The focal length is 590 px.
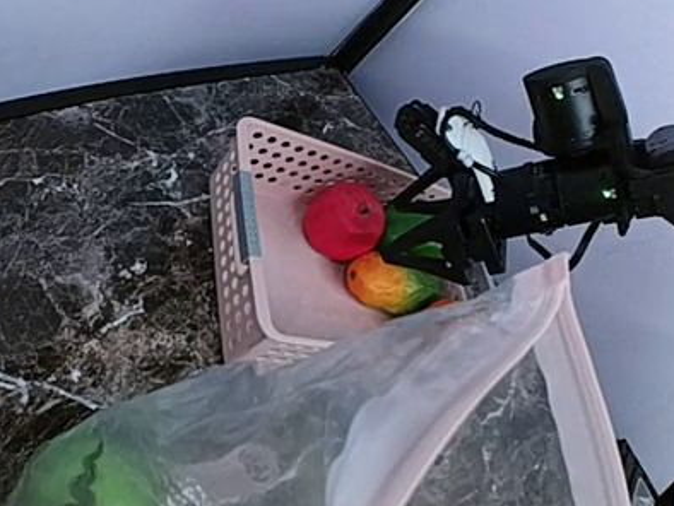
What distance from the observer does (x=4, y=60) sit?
0.420 metres

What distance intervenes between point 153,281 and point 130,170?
0.360 feet

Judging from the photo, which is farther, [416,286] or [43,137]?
[416,286]

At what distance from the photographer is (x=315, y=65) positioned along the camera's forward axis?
2.657ft

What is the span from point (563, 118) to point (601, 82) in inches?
1.56

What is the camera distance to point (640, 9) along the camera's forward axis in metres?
0.621

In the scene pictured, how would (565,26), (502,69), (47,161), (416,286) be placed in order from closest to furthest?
(47,161), (416,286), (565,26), (502,69)

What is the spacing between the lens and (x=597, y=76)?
15.16 inches

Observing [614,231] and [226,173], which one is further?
[614,231]

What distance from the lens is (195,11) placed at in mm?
549

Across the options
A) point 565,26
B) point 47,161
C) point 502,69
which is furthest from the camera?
point 502,69

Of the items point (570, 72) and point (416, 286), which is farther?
point (416, 286)

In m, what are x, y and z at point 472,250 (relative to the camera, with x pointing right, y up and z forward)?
(0.107, 0.002, 0.456)

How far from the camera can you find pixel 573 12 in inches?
26.44

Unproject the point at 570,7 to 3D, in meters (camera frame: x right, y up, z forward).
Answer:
(0.300, 0.317, 0.672)

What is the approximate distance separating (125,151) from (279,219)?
0.162 meters

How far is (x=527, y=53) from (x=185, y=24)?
44.0 centimetres

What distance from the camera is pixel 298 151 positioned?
1.773 feet

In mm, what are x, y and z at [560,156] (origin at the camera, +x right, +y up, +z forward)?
(171, 75, 426)

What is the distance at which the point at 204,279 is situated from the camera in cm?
48.5

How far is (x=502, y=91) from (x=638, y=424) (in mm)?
529

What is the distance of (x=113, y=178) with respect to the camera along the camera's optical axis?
478 millimetres

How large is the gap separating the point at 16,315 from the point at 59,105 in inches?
8.31
